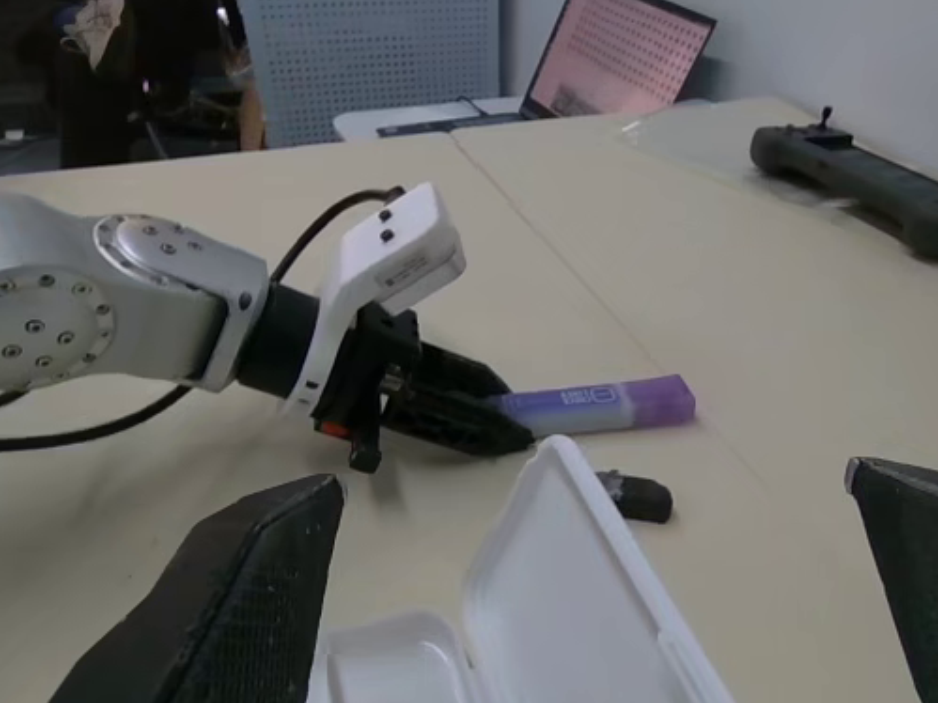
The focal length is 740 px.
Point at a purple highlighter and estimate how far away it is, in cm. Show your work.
Position in the image: (653, 403)
Edge pixels: (512, 418), (693, 398)
Span in pixels = √((693 - 512)² + (418 - 398)²) = 182 px
Real span ≈ 9.9 cm
Depth = focal length × real span / span in pixels = 740 × 9.9 / 182 = 40.3 cm
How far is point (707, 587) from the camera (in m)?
0.315
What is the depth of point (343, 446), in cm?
37.1
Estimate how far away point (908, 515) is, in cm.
8.8
